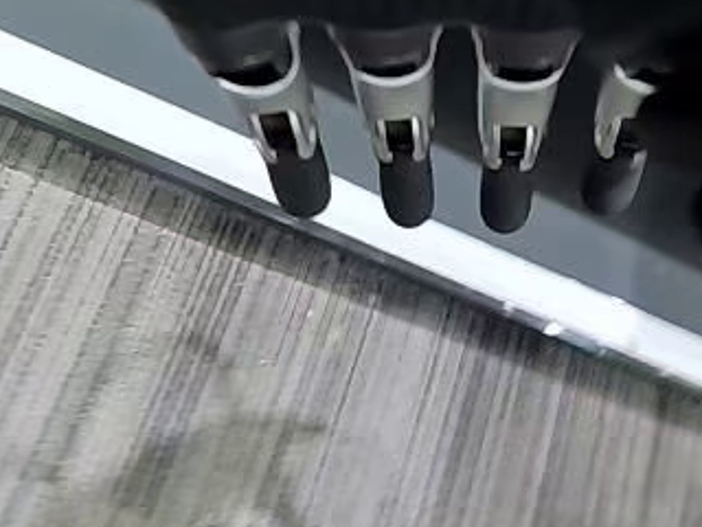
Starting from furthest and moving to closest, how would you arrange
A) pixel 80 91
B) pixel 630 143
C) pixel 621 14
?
1. pixel 80 91
2. pixel 630 143
3. pixel 621 14

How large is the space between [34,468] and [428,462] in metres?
0.32

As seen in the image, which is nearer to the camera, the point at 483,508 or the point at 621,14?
the point at 621,14

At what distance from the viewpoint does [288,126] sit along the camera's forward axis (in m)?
0.15

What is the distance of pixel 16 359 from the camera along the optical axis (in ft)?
2.02

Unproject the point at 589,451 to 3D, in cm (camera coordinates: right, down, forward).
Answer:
(24.5, 19.4, 67.0)

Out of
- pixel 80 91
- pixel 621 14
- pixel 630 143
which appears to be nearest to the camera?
pixel 621 14

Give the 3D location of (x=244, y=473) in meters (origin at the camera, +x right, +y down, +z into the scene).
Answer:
(-0.091, 0.182, 0.609)

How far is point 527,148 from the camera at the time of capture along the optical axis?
15.6 cm

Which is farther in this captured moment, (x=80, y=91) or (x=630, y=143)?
(x=80, y=91)

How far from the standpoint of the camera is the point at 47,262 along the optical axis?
646 millimetres

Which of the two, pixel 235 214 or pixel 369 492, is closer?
pixel 369 492

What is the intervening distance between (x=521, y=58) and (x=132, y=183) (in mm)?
602

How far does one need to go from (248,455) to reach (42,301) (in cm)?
20.5

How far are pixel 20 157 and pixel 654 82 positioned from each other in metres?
0.68

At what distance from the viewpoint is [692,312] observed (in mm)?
567

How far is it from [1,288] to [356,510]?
1.112 feet

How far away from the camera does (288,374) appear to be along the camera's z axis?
64.5cm

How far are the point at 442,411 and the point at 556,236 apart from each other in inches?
8.25

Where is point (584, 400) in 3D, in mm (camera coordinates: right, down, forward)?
(245, 143, 689)

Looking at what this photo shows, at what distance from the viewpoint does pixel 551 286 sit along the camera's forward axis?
54.8 cm

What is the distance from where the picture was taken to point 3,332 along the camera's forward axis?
62.1cm

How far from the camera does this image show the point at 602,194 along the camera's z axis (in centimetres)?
15.9
